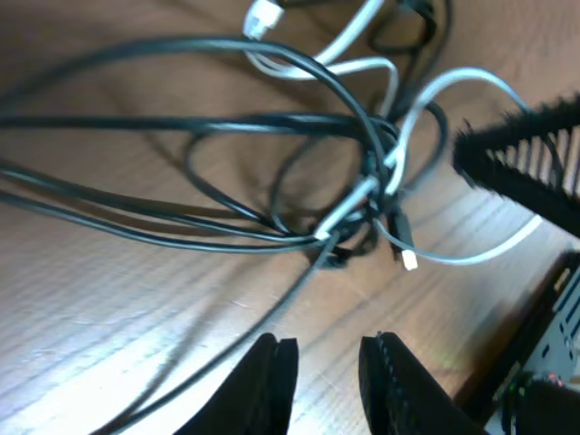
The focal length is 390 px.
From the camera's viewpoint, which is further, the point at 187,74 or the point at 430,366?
the point at 430,366

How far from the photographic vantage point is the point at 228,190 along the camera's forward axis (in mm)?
228

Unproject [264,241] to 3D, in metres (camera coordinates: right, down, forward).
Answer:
(-0.015, 0.014, 0.237)

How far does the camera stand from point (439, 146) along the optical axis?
316 mm

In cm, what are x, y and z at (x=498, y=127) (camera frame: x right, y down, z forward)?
(9.1, -3.9, 16.2)

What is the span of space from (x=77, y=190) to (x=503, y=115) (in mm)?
361

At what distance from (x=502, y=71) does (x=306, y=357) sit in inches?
12.82

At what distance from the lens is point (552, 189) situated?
150 millimetres

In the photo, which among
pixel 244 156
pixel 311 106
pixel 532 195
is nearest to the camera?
pixel 532 195

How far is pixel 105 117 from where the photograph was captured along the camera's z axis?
0.651ft

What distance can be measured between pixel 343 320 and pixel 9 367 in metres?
0.18

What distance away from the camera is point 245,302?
0.759 ft

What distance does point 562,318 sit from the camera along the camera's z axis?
14.16 inches

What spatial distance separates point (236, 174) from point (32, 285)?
0.359ft

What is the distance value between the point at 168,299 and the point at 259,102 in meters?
0.12

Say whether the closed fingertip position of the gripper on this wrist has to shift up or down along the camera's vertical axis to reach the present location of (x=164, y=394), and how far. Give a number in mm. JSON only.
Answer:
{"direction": "down", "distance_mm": 57}

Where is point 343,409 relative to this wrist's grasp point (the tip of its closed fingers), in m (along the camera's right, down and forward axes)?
(0.028, 0.096, 0.168)

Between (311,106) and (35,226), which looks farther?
(311,106)

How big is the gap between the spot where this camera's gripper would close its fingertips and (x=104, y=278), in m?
0.14

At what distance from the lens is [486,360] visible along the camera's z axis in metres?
0.34

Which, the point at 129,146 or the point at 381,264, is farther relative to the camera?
the point at 381,264

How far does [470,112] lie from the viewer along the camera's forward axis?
338 mm

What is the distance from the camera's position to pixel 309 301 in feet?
0.83

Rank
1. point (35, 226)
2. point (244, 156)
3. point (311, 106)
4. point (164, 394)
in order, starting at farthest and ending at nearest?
1. point (311, 106)
2. point (244, 156)
3. point (164, 394)
4. point (35, 226)

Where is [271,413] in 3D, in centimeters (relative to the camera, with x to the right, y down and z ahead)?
(-0.4, 4.0, 8.1)

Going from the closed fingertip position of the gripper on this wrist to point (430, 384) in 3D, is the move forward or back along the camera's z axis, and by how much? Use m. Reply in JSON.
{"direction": "back", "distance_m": 0.027}

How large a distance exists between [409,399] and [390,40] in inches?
11.34
